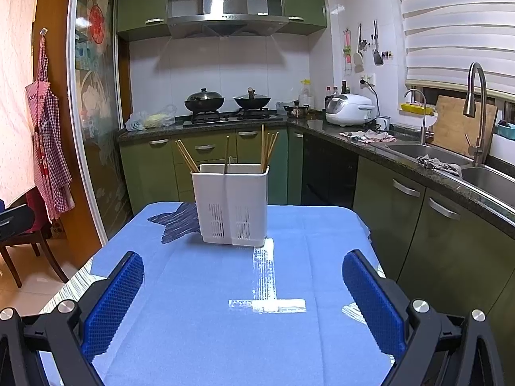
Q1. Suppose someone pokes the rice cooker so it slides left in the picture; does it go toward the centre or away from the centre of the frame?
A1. Toward the centre.

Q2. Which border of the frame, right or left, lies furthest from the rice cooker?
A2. Left.

